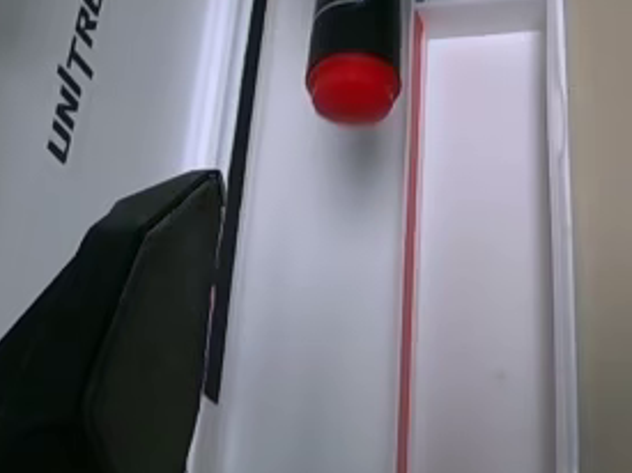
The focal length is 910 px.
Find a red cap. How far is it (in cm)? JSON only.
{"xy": [352, 83], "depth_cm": 18.4}
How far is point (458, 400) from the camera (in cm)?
20.6
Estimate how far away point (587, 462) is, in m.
0.198
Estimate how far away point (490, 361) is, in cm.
20.8
